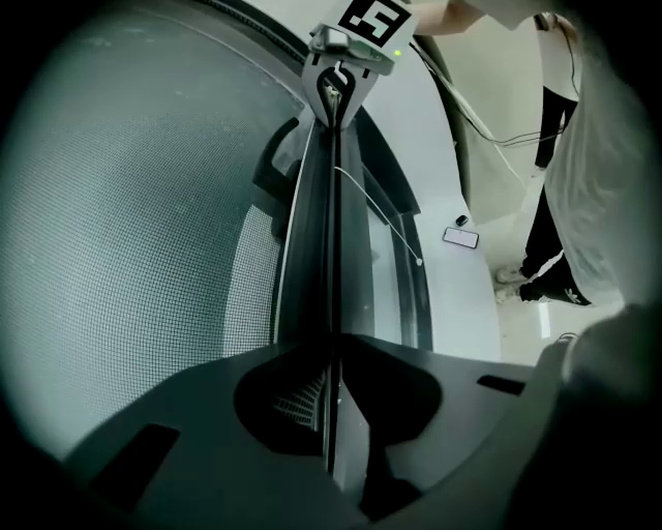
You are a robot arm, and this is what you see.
the surface at (446, 294) or the surface at (194, 342) farther away: surface at (446, 294)
the surface at (268, 244) compared to the surface at (425, 341), nearer: surface at (268, 244)
farther of the surface at (379, 137) and the surface at (413, 268): surface at (413, 268)
depth to the surface at (415, 126) (centimetres): 39.8
